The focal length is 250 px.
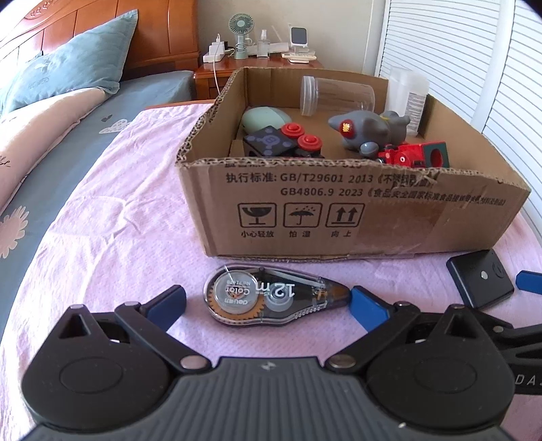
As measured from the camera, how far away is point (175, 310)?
12.5 centimetres

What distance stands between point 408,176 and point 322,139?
0.498 feet

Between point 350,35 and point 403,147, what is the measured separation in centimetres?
117.1

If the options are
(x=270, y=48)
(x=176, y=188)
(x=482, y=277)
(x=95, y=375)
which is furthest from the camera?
(x=270, y=48)

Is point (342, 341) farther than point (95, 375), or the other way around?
point (342, 341)

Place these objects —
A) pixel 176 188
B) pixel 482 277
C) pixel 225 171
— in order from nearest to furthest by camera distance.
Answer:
pixel 225 171 → pixel 482 277 → pixel 176 188

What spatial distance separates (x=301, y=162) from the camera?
0.112m

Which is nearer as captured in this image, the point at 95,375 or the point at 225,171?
the point at 95,375

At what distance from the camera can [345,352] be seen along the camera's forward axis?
6.4cm

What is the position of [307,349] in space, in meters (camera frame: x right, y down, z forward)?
(0.022, 0.068, 0.130)

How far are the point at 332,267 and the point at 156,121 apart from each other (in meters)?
0.318

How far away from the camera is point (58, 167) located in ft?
1.330

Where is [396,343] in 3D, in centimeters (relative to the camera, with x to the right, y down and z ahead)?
(4.3, 3.9, 7.1)

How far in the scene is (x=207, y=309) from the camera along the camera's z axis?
14.5 cm

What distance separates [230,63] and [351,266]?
3.022 ft

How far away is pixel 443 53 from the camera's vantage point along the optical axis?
50.7 centimetres

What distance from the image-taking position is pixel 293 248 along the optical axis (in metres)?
0.158

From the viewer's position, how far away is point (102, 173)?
0.792 feet

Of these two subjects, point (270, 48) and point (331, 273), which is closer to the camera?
point (331, 273)

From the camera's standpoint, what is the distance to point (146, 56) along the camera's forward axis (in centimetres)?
78.9

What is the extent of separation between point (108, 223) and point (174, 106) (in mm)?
250

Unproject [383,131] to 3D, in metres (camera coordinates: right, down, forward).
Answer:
(0.098, -0.082, 0.188)

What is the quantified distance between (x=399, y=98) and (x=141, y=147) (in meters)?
0.326
